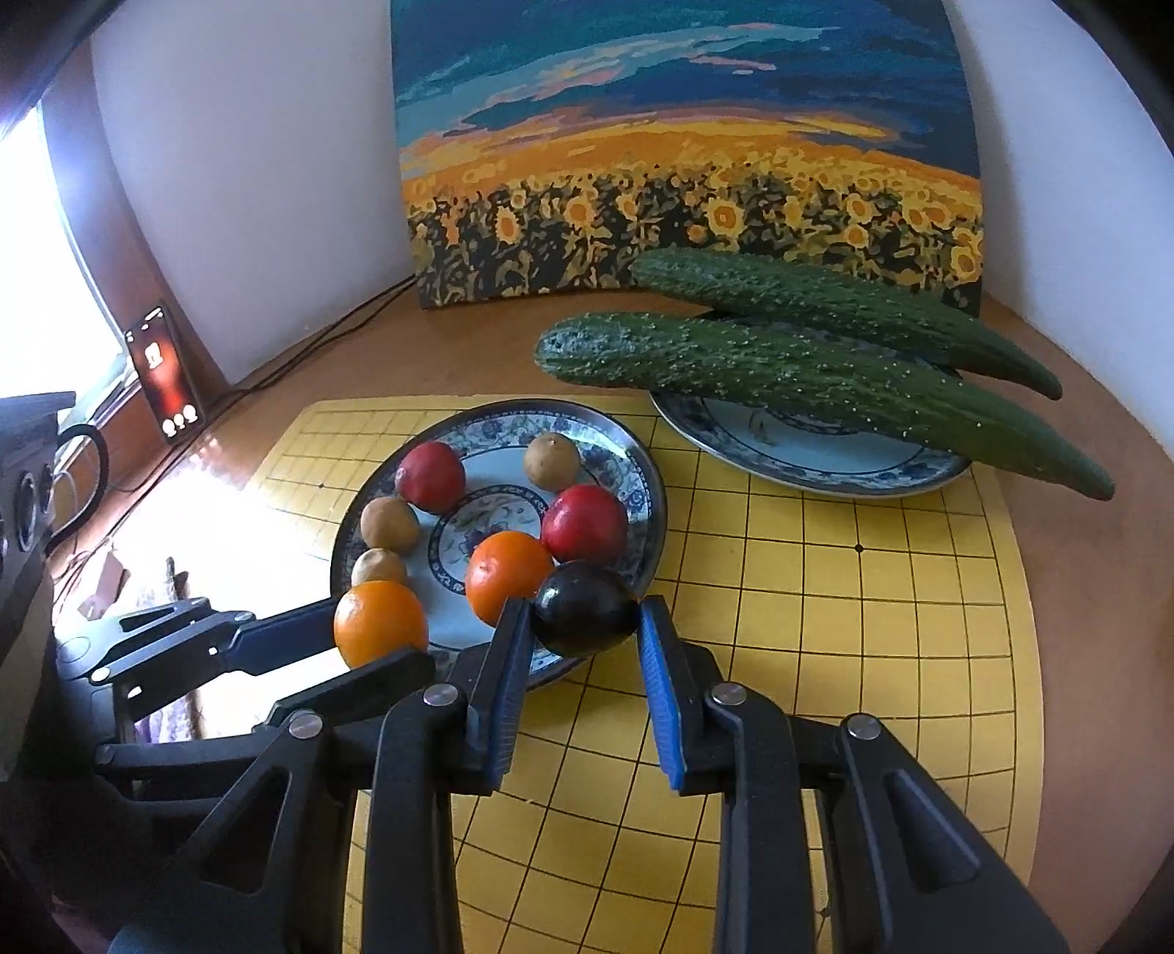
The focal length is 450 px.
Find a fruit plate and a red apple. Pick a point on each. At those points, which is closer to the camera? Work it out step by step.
Fruit plate: at (491, 435), depth ≈ 22.4 cm
Red apple: at (585, 525), depth ≈ 14.8 cm
Depths: 14.8 < 22.4
Closer: red apple
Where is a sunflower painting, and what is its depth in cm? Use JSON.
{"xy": [569, 137], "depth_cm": 26.6}
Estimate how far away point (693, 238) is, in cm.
28.8
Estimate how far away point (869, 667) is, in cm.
12.4
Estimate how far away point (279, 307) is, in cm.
40.1
